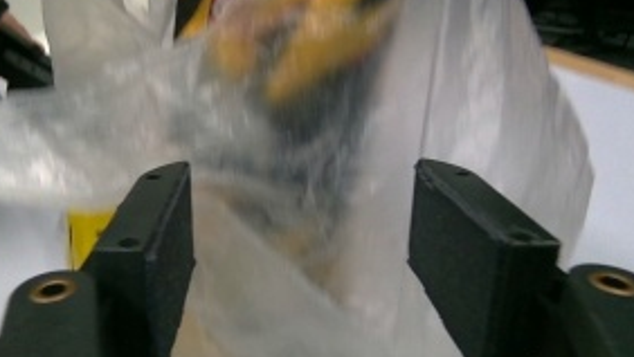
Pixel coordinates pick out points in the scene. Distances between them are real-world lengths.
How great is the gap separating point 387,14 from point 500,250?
115 mm

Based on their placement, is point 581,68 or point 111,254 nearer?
point 111,254

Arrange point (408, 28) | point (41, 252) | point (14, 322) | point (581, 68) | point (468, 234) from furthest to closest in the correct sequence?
1. point (581, 68)
2. point (41, 252)
3. point (408, 28)
4. point (468, 234)
5. point (14, 322)

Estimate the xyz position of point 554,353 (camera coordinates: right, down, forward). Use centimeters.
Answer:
(3.3, 2.4, 7.3)

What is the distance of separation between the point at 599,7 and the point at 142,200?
195.8 cm

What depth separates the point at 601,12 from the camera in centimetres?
169.8

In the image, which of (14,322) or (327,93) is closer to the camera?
(14,322)

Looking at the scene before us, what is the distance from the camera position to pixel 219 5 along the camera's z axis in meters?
0.230

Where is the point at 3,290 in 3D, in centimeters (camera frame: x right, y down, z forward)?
(-19.9, 7.2, 29.1)

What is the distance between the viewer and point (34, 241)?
32.0 centimetres

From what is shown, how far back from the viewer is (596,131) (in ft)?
1.240

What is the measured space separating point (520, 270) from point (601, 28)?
6.506 feet

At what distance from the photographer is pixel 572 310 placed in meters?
0.067

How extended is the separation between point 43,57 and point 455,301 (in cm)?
33.1

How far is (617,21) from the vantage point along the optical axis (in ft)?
6.064

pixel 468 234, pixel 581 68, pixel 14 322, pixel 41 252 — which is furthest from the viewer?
pixel 581 68

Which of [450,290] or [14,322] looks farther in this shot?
[450,290]

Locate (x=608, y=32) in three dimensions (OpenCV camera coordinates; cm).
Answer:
(100.4, -51.0, 179.6)

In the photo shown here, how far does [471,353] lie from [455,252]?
16 mm

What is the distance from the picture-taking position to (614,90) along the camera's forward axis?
414mm

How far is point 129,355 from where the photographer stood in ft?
0.229

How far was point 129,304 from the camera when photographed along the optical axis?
0.067 metres
